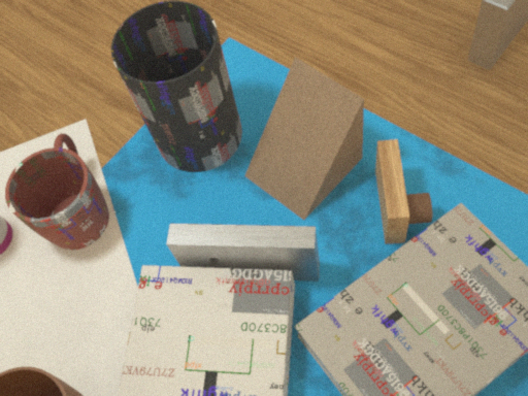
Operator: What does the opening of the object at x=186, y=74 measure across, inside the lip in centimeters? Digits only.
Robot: 10.6
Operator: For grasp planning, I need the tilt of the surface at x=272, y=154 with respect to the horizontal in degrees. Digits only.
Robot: 47
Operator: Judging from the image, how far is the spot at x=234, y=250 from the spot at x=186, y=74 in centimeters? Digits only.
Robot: 17.9
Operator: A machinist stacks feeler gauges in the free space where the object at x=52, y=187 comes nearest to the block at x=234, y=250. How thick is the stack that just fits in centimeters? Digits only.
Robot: 10.4
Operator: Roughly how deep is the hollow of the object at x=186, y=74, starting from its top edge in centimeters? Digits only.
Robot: 16.6
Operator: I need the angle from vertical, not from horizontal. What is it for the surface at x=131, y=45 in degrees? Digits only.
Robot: 0
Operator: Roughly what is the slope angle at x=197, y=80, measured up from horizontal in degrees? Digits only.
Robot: 90
